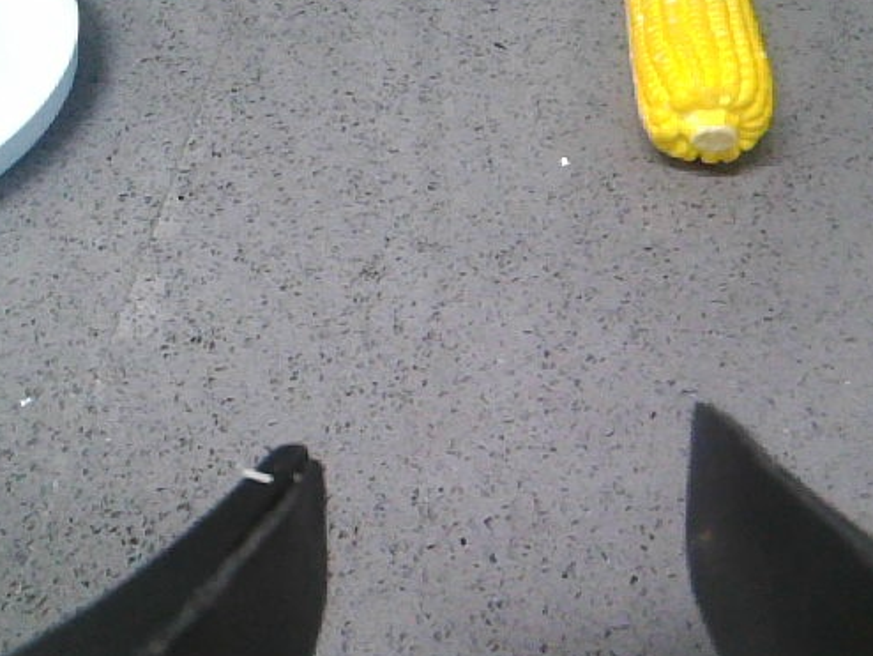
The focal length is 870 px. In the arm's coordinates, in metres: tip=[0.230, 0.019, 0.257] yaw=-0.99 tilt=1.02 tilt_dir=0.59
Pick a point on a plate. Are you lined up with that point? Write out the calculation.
Plate: pixel (7, 18)
Where the gripper would land, going straight down: below the image
Offset right in the image ≈ -0.222 m
Offset up in the image ≈ 0.281 m
Image right, in the arm's axes = (cos(yaw), sin(yaw)) = (cos(-0.99), sin(-0.99)) = (0.549, -0.836)
Image up, in the arm's axes = (-sin(yaw), cos(yaw)) = (0.836, 0.549)
Move = offset right × image right + offset up × image up = -0.222 × (0.549, -0.836) + 0.281 × (0.836, 0.549) = (0.113, 0.340) m
Target = tip + move = (0.230, 0.019) + (0.113, 0.340) = (0.343, 0.359) m
Length of the move = √(0.113² + 0.340²) = 0.358 m
Lined up (within 0.02 m)? 0.358 ≥ 0.02, so no
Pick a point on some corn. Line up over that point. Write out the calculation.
Corn: pixel (698, 59)
Where the gripper would land, going straight down: below the image
Offset right in the image ≈ 0.071 m
Offset up in the image ≈ 0.214 m
Image right, in the arm's axes = (cos(yaw), sin(yaw)) = (cos(-0.99), sin(-0.99)) = (0.549, -0.836)
Image up, in the arm's axes = (-sin(yaw), cos(yaw)) = (0.836, 0.549)
Move = offset right × image right + offset up × image up = 0.071 × (0.549, -0.836) + 0.214 × (0.836, 0.549) = (0.218, 0.058) m
Target = tip + move = (0.230, 0.019) + (0.218, 0.058) = (0.448, 0.077) m
Length of the move = √(0.218² + 0.058²) = 0.226 m
Already lined up (within 0.02 m)? 0.226 ≥ 0.02, so no
